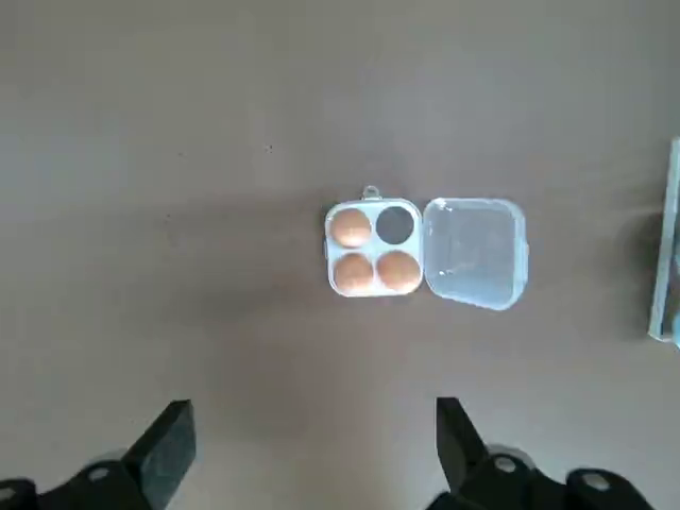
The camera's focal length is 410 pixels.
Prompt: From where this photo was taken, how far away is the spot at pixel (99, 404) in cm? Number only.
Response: 52.2

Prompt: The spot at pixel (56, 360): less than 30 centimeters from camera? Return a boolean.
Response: false

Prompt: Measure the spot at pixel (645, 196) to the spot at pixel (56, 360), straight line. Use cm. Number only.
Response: 71.8

